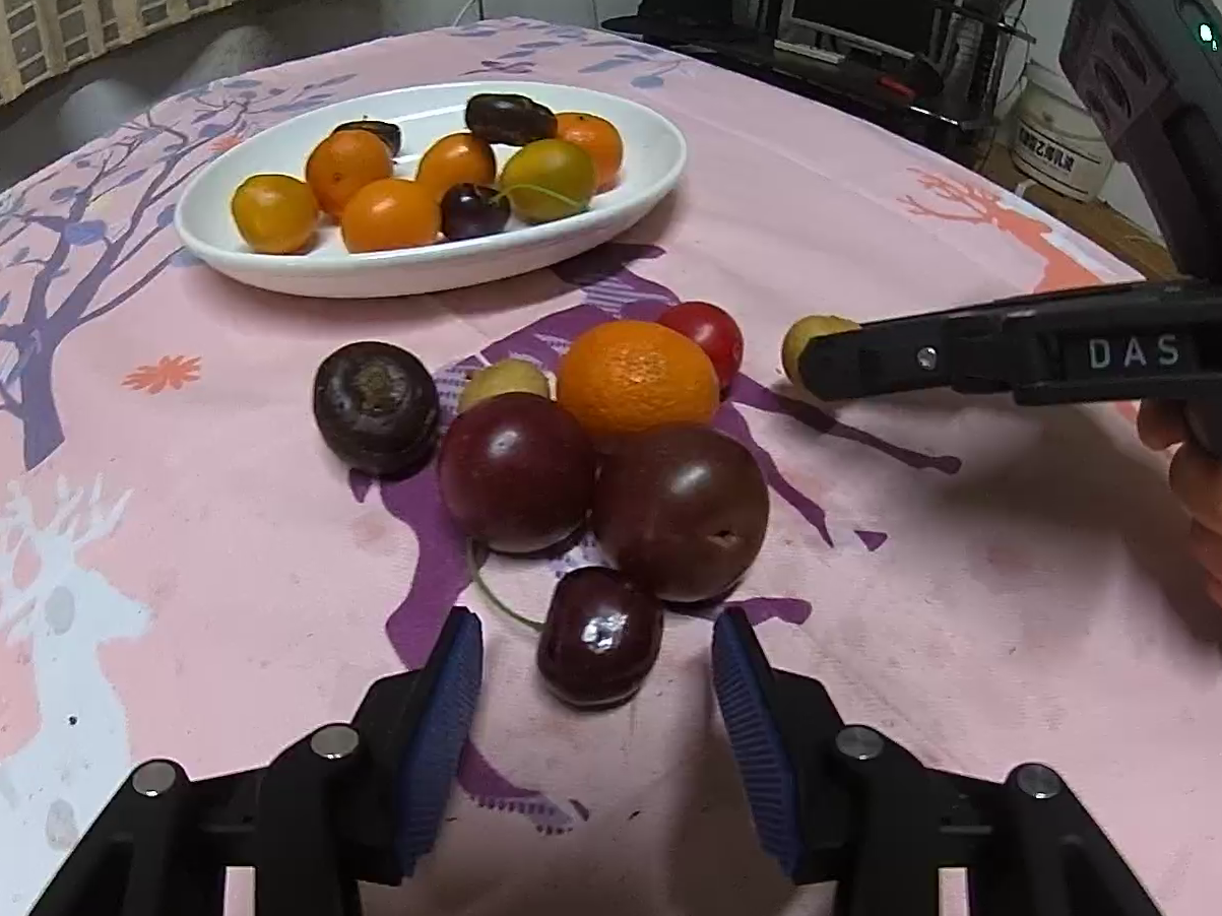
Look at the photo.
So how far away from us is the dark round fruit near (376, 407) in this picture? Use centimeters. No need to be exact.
The dark round fruit near (376, 407) sits about 16 cm away.
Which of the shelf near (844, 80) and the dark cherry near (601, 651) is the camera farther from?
Looks like the shelf.
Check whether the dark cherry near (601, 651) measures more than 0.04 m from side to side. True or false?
False
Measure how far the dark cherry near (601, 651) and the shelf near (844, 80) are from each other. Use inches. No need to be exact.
They're about 44 in apart.
